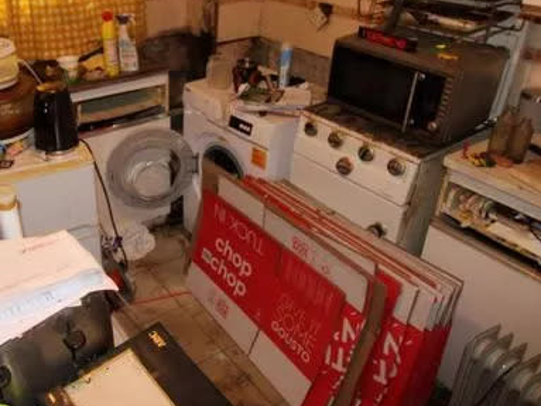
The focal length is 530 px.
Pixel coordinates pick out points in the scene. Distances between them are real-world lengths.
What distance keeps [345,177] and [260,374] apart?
1.06 m

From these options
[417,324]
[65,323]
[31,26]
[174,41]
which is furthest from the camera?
[174,41]

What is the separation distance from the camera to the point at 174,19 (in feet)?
11.7

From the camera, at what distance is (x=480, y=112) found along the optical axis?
2.64m

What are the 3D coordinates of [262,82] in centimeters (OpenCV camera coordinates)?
(-7, -71, 308)

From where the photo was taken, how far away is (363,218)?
8.76 feet

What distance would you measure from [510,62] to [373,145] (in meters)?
0.75

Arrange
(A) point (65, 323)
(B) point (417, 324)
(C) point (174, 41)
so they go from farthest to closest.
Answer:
(C) point (174, 41), (B) point (417, 324), (A) point (65, 323)

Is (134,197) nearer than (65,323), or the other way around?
(65,323)

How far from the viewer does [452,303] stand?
2295mm

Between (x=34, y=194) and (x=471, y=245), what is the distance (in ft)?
6.37

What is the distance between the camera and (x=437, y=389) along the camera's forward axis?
2779mm

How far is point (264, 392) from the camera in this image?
2622mm

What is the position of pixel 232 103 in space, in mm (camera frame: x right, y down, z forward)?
(-226, -558, 2938)

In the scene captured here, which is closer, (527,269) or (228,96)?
(527,269)

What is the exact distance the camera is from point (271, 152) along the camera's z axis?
9.27ft

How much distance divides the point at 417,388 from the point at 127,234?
1.83 m

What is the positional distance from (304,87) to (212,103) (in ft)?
1.83

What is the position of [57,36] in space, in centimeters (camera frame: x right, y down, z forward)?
(-129, -101, 294)

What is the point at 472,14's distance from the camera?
8.36 ft

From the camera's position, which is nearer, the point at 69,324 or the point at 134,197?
the point at 69,324

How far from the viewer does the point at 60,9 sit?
287 centimetres

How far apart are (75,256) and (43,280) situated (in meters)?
0.11
